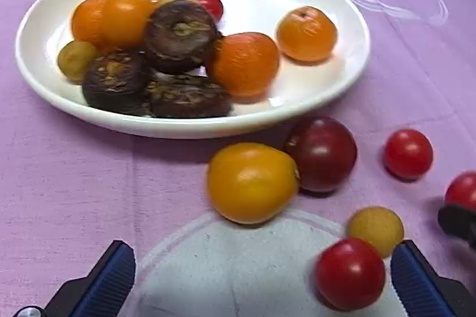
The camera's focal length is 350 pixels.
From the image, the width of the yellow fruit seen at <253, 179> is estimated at 4 centimeters.
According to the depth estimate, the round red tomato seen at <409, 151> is 19 centimeters from the camera.
